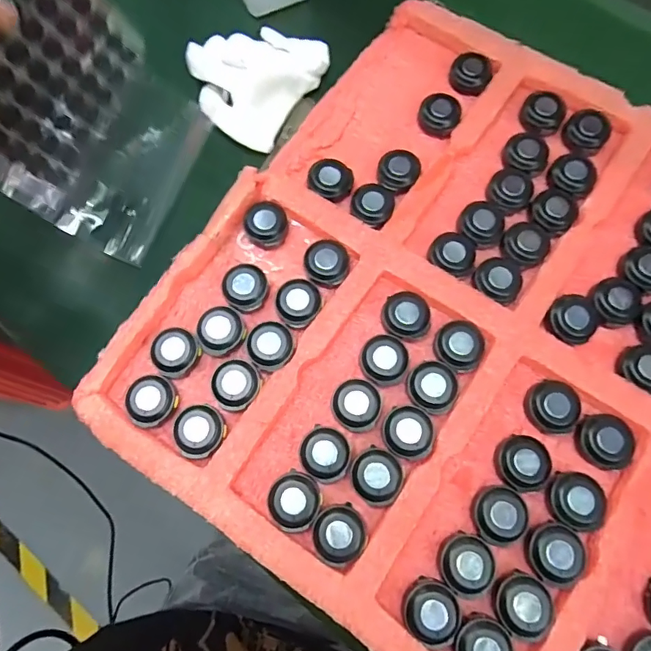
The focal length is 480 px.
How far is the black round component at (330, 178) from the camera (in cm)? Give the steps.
Edge pixels: (307, 180), (353, 180)
Physical size ≈ 3.1 cm
Size in pixels = 353 - 307 = 46 px
Distance = focal length * physical size / size in pixels = 480 * 3.1 / 46 = 32.3 cm
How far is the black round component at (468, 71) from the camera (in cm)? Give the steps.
Edge pixels: (448, 74), (492, 74)
Physical size ≈ 3.2 cm
Size in pixels = 492 - 448 = 44 px
Distance = focal length * physical size / size in pixels = 480 * 3.2 / 44 = 34.9 cm
